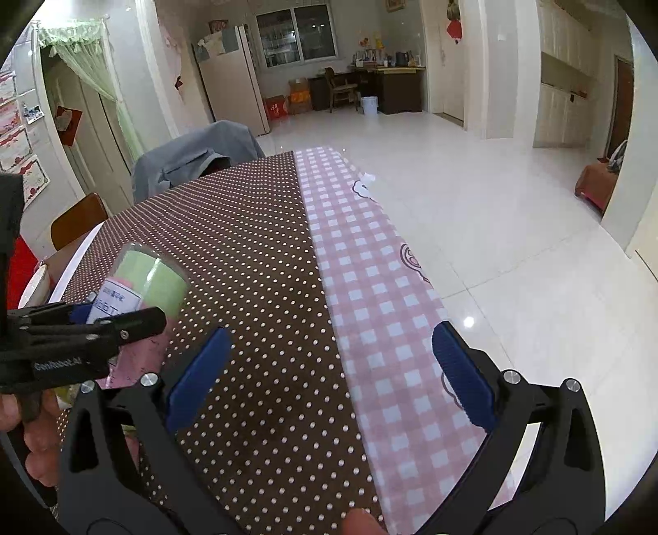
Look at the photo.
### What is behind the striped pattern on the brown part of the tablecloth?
The brown part of the tablecloth has white polka dots, not stripes.

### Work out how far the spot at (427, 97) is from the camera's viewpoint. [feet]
10.0

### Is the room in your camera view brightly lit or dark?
Brightly lit

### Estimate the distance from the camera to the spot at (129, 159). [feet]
5.4

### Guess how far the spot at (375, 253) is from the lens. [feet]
0.9

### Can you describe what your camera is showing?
A table with a brown dotted and pink checked cloth stands in a white-tiled home, with a pastel container at the left, black gripper parts with blue pads in front, and a fridge and desk in the background.

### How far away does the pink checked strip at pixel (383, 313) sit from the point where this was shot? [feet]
0.7

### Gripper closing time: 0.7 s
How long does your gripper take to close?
My gripper takes 0.7 s to close.

